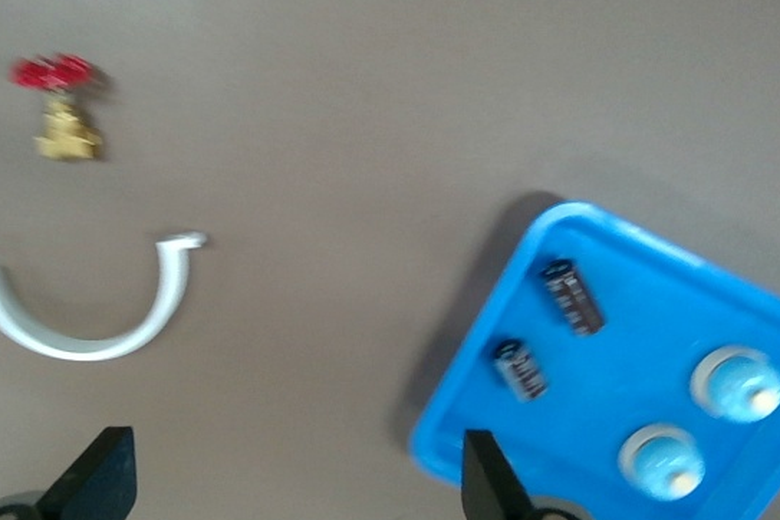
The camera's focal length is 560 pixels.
Prompt: Which vertical edge of the frame is not the closest one to the dark electrolytic capacitor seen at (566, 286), left or right?
Response: left

Prompt: Sharing only one half of the picture, left or right, which half would mostly leave out the dark electrolytic capacitor?
Response: left

Prompt: Suppose the robot wants the tray seen at (671, 308) to leave its view as fast as possible. Should it rotate the camera left or right?
Response: left

